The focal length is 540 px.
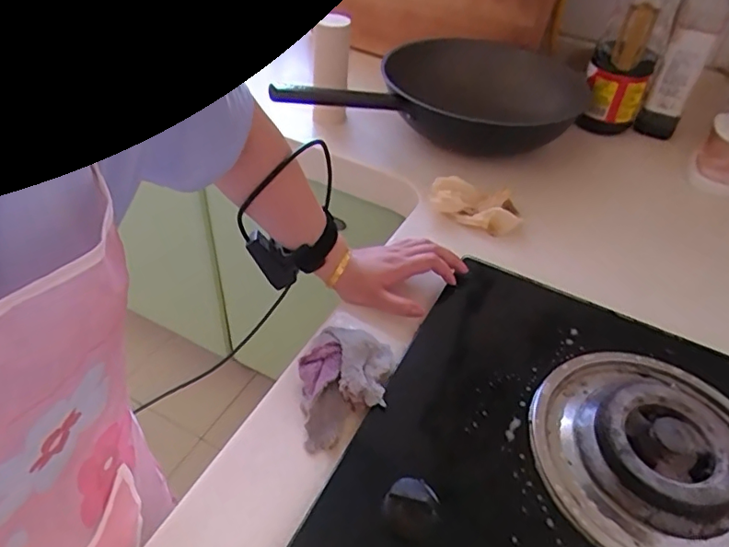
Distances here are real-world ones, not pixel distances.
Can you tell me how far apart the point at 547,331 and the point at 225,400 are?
1148 mm

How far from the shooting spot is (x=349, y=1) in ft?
3.769

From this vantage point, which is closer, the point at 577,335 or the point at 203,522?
the point at 203,522

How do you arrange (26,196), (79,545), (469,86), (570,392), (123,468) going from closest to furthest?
(26,196) < (79,545) < (123,468) < (570,392) < (469,86)

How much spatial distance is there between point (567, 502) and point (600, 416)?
84mm

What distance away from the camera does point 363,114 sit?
90.6cm

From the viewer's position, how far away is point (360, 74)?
3.848 feet

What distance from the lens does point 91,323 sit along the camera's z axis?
0.897ft

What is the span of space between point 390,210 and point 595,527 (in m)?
0.541

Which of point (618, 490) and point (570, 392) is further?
point (570, 392)

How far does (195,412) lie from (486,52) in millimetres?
1173

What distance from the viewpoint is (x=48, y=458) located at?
305mm

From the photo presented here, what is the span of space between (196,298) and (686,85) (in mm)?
1101

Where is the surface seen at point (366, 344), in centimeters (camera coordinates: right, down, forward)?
(0.2, 7.0, 52.8)

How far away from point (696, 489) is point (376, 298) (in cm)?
33.2

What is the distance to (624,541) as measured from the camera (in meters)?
0.434

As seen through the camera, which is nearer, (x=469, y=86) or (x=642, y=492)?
(x=642, y=492)

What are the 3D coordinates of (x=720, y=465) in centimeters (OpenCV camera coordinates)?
(30.5, 16.5, 46.4)

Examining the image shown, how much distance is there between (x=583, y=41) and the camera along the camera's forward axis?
0.938 m

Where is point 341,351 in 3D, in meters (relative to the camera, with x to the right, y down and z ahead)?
(-0.021, 0.073, 0.510)

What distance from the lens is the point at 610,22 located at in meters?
0.865

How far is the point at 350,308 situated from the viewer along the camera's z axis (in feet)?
1.974

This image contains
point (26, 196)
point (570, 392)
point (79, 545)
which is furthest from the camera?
point (570, 392)
